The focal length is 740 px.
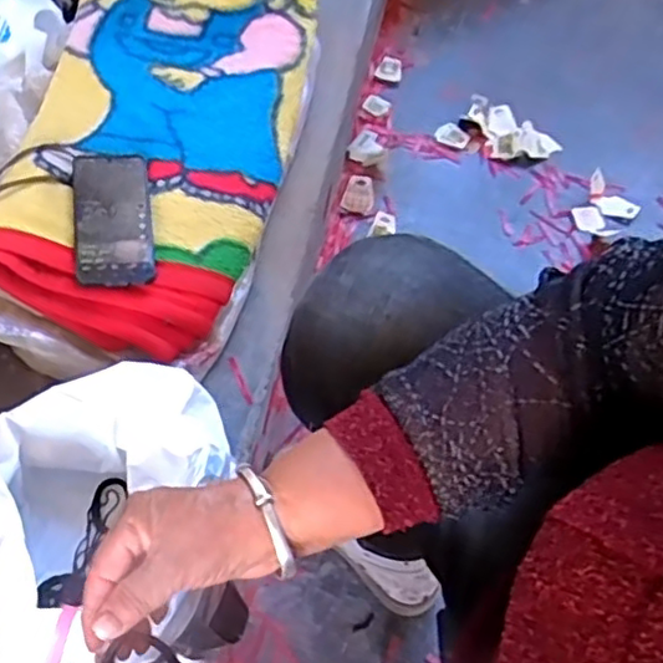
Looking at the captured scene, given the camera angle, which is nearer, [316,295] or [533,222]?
[316,295]

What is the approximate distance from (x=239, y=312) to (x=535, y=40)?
0.874 m

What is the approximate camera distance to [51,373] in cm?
71.6

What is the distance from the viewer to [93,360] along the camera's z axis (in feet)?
2.332

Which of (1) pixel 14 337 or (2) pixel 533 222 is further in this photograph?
(2) pixel 533 222

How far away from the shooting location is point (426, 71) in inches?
53.14

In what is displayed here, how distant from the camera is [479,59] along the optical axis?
1376 millimetres

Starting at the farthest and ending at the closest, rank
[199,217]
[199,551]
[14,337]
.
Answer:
[199,217] → [14,337] → [199,551]

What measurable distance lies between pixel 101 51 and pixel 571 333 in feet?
2.284

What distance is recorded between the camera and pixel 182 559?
0.362 m

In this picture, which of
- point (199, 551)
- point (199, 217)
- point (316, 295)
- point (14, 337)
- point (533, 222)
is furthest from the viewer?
point (533, 222)

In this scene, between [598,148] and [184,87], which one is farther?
[598,148]

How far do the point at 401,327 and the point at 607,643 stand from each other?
0.763ft

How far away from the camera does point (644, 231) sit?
1184mm

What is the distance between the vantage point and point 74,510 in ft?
2.175

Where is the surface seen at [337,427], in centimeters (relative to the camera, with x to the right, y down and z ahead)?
(0.1, 5.3, 40.5)

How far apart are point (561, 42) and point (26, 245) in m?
1.055

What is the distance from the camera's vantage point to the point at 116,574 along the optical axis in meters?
0.376

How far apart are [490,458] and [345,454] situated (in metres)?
0.073

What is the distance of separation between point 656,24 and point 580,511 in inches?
52.46

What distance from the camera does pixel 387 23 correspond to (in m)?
1.437

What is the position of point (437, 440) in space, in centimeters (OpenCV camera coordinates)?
(5.1, 5.8, 39.1)

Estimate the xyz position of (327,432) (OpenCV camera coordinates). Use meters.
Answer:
(-0.005, 0.057, 0.407)
